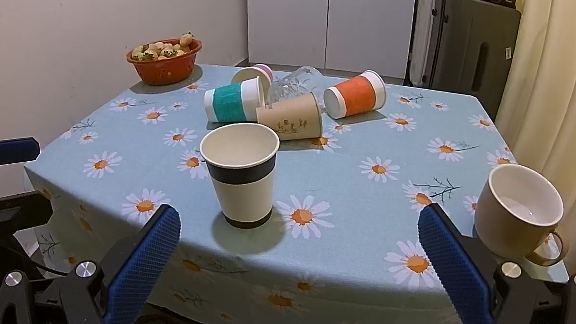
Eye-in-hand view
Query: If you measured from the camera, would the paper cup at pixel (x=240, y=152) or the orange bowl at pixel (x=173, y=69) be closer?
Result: The paper cup.
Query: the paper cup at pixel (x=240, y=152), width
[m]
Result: Approximately 0.061 meters.
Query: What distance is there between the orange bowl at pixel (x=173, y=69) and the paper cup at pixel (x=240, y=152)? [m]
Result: Approximately 0.406 meters.
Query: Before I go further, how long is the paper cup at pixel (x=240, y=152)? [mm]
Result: Approximately 106 millimeters.
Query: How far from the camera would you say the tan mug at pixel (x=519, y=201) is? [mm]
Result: Approximately 280 millimeters.
